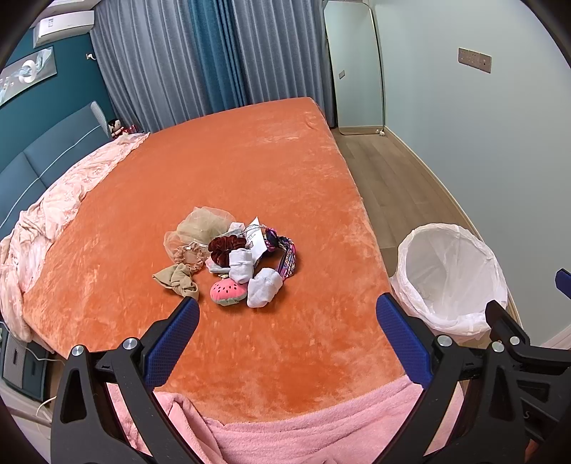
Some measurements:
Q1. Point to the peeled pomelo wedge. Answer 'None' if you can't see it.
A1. None

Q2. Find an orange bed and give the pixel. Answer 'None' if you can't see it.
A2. (250, 171)

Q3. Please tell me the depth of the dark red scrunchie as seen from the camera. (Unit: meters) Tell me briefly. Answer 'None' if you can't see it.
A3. Estimated at 0.416 m.

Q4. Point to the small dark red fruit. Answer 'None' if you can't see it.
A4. None

